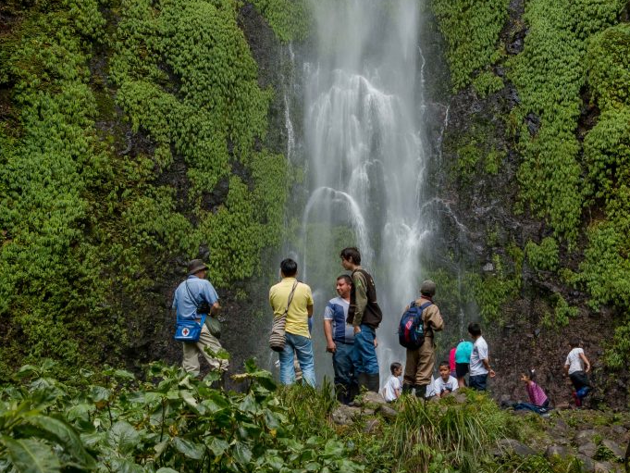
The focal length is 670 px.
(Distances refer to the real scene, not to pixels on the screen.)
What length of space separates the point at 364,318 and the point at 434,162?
8914mm

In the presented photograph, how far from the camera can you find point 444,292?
14788mm

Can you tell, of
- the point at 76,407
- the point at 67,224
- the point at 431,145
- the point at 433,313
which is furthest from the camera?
the point at 431,145

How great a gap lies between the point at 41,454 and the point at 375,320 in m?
6.85

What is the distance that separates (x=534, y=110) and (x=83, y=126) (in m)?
9.13

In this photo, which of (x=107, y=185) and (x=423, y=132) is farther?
(x=423, y=132)

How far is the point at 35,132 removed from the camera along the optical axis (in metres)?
11.9

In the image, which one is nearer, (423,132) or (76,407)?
(76,407)

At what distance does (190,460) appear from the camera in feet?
8.52

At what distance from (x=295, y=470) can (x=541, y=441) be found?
5275 millimetres

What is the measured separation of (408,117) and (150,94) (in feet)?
21.6

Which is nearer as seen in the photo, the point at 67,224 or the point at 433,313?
the point at 433,313

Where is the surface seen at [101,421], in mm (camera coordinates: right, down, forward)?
(-792, 690, 2618)

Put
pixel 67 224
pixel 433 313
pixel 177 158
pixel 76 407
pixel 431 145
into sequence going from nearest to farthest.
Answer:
pixel 76 407
pixel 433 313
pixel 67 224
pixel 177 158
pixel 431 145

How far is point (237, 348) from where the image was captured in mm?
13764

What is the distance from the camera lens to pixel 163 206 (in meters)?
13.1

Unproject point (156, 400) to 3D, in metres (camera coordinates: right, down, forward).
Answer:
(-0.55, 0.57, 2.44)

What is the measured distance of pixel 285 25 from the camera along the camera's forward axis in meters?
17.0

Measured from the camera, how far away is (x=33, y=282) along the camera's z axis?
10.9 meters

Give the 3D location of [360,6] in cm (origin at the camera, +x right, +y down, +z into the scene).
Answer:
(127, -643, 1868)

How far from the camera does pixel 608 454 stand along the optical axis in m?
6.57

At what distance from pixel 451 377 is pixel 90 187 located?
7.05 meters

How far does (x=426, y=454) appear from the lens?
5.68 m
